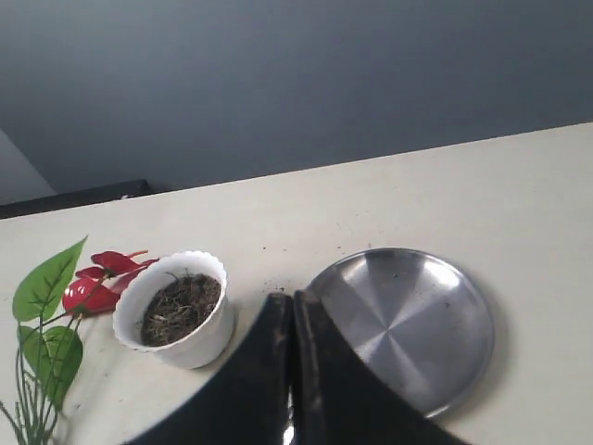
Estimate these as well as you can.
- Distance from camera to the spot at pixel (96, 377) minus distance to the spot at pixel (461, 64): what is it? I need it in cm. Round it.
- Around -35 cm, I think.
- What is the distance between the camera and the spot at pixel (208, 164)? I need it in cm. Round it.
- The depth is 112 cm.
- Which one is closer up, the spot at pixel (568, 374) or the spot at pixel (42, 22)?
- The spot at pixel (568, 374), I think.
